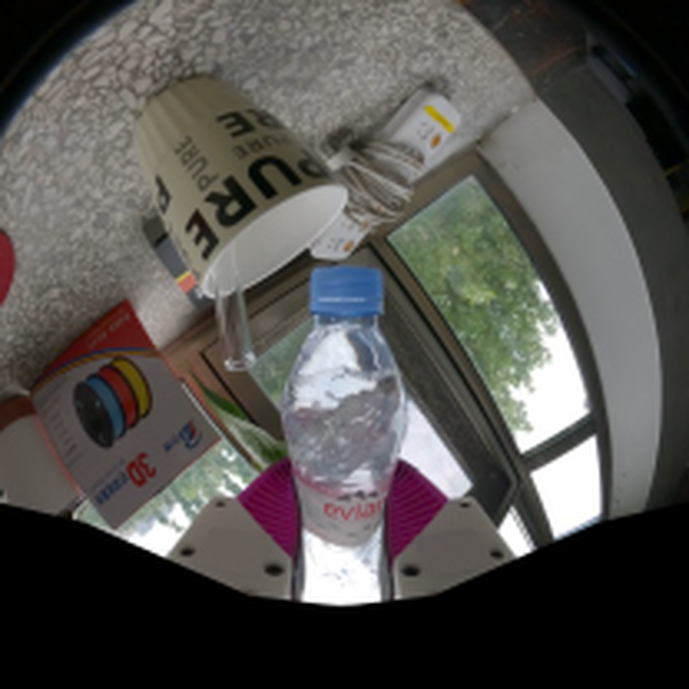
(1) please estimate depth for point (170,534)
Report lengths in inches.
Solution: 19.2 in
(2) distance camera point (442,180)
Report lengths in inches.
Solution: 29.7 in
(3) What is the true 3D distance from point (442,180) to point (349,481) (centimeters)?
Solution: 91.2 cm
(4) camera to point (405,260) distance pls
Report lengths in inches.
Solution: 35.6 in
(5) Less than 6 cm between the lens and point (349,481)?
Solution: no
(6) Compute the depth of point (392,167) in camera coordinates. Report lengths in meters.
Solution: 0.324 m
